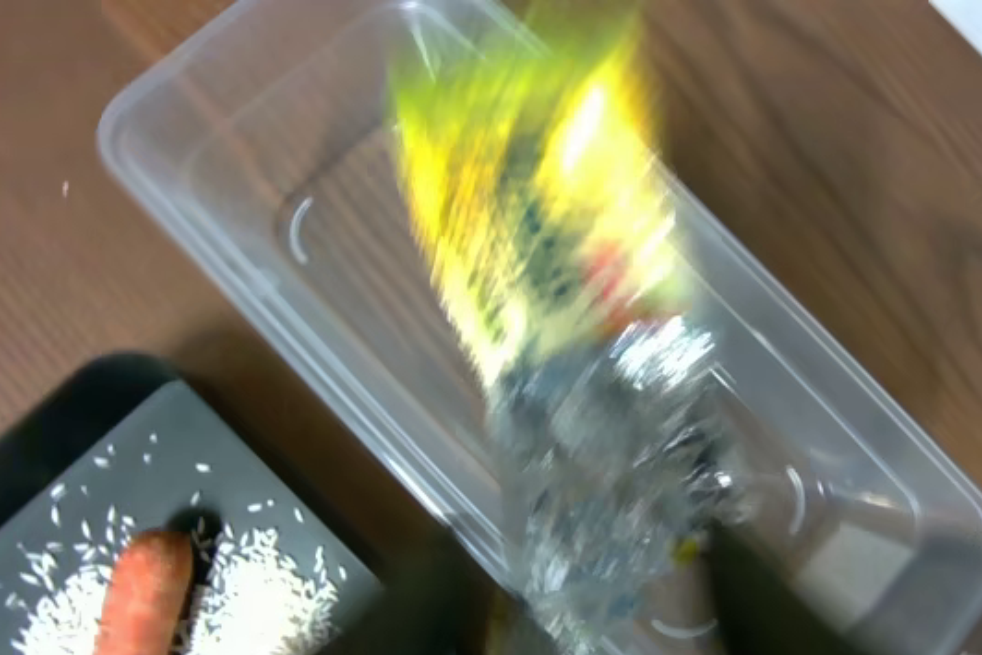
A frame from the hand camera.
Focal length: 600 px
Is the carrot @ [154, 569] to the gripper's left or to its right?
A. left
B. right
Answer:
A.
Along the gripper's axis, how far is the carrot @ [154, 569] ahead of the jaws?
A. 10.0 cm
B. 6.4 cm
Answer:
A.
